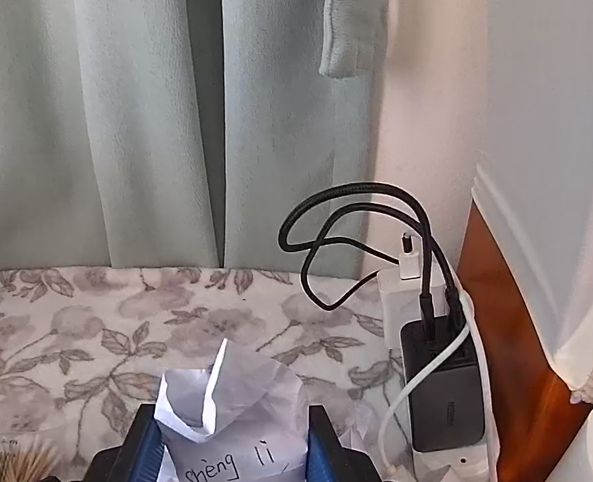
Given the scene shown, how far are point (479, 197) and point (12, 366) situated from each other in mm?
393

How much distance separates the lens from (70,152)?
334mm

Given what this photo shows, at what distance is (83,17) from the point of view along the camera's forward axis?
0.238m

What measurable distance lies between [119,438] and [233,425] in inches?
6.33

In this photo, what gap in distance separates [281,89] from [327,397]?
21.6 cm

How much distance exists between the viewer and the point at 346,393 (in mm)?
262

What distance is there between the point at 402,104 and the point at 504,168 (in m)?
0.113

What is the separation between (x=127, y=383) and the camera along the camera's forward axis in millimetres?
264

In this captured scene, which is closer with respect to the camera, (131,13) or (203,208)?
(131,13)

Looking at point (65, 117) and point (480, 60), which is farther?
point (65, 117)

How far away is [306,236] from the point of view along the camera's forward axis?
36.6cm

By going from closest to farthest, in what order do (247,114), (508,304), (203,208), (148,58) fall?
(508,304)
(148,58)
(247,114)
(203,208)

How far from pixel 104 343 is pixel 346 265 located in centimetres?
22.8

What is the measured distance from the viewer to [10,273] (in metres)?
0.380

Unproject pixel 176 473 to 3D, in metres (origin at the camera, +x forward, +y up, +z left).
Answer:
(0.104, -0.068, 0.034)

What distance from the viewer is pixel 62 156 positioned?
13.13 inches

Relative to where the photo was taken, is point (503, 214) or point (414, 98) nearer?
point (503, 214)

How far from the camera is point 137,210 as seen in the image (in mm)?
335

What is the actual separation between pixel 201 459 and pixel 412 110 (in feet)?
0.997

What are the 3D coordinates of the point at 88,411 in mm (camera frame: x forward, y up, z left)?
(239, -115, 141)

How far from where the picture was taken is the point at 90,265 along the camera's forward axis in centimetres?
38.2

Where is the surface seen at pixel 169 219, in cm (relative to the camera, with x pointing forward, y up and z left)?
(34.2, 2.0, 10.8)

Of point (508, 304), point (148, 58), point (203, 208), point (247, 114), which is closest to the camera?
point (508, 304)
